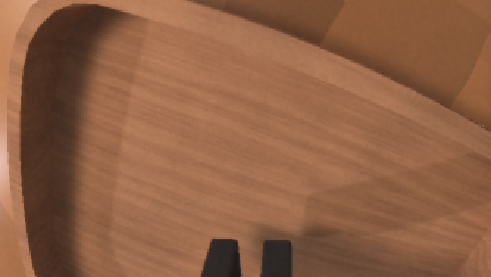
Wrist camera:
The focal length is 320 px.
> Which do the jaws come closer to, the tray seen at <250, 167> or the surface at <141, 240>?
the tray seen at <250, 167>
